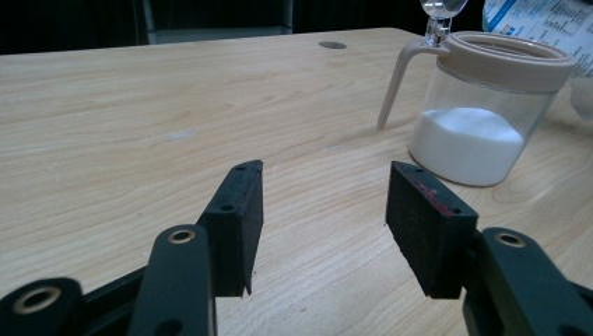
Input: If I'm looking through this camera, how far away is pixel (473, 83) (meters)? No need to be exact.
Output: approximately 0.19 meters
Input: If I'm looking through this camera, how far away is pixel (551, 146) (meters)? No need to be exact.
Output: approximately 0.29 meters
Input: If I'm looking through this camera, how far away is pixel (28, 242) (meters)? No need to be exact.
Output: approximately 0.16 meters
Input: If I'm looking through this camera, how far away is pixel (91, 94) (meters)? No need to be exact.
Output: approximately 0.30 meters
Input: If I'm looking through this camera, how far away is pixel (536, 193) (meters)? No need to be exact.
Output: approximately 0.23 meters
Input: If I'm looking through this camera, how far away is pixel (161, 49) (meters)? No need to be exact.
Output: approximately 0.43 meters
